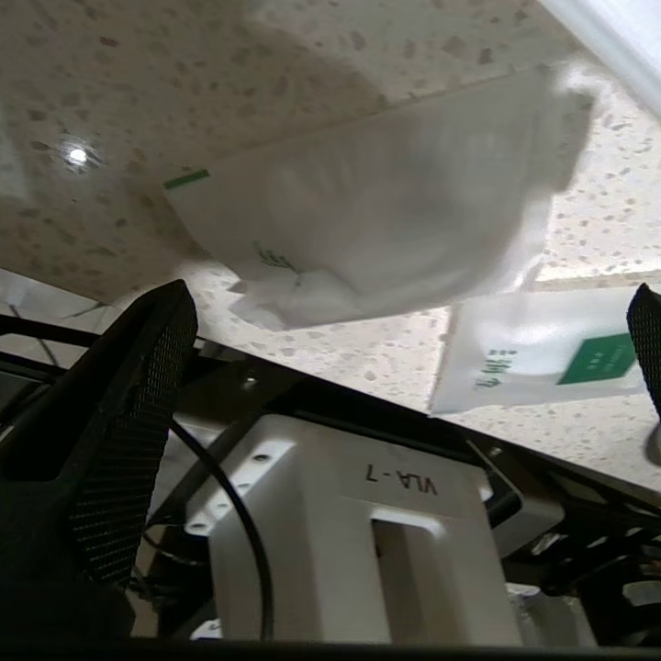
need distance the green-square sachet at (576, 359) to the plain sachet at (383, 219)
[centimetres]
That's roughly 9.5 cm.
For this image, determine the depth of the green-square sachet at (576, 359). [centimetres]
21.1 cm from the camera.
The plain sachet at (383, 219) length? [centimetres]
Somewhere around 9.8 cm.
